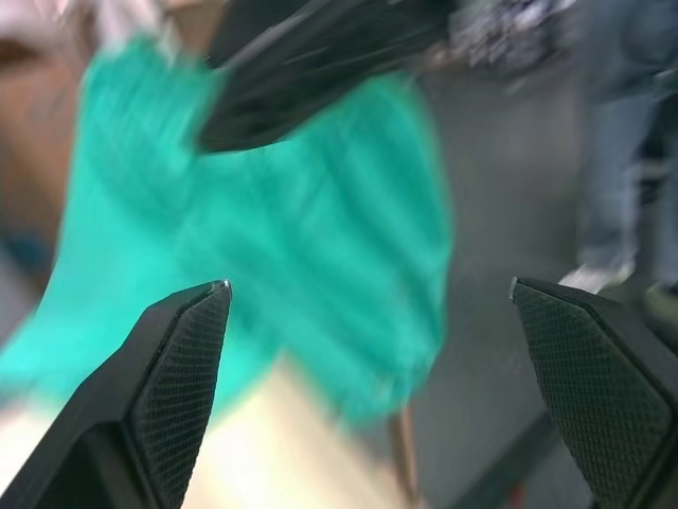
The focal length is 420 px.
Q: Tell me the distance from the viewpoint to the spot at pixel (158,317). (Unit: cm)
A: About 7.6 cm.
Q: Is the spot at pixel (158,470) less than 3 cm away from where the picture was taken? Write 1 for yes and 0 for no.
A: 0
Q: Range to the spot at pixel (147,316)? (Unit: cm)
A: About 7.7 cm.
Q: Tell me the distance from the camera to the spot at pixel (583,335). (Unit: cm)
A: It's about 7.7 cm away.
